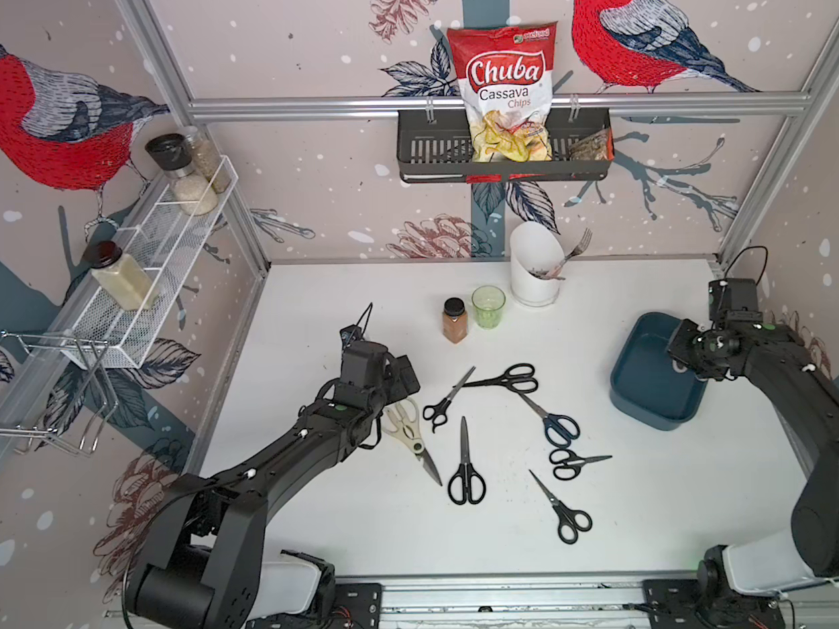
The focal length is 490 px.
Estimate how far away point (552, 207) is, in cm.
118.8
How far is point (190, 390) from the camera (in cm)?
98.3
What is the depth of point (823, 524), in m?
0.449
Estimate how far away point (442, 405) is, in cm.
97.8
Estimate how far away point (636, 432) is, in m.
0.935
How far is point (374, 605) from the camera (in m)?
0.747
